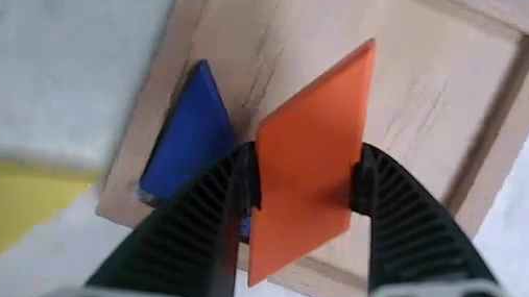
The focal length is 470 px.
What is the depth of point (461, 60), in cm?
16.1
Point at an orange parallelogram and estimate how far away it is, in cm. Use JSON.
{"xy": [308, 141], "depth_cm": 12.0}
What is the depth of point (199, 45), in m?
0.155
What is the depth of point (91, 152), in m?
0.160
